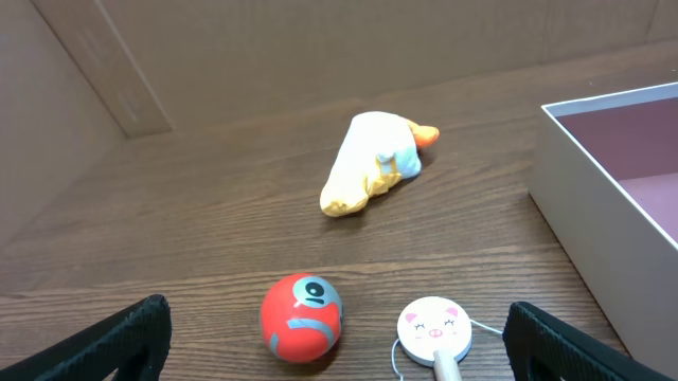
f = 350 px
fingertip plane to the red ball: 9.4 cm
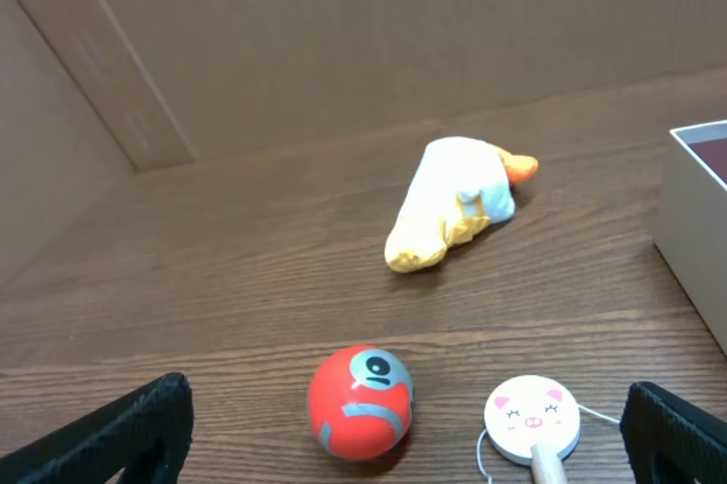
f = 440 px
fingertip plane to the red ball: 9.5 cm
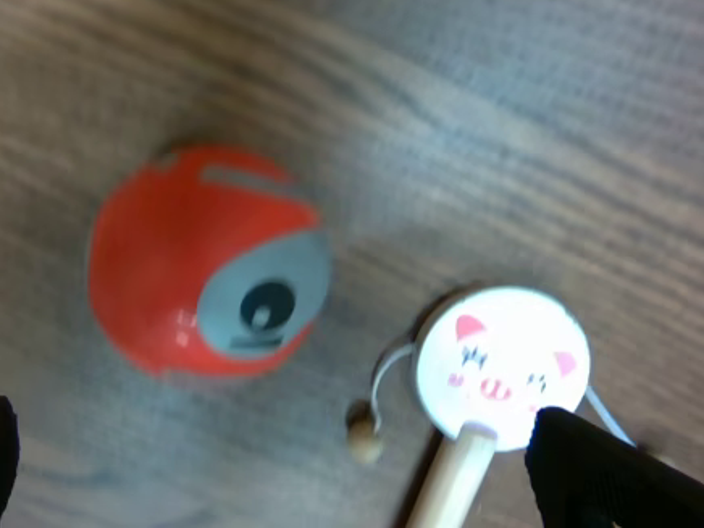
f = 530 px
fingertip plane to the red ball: 2.1 cm
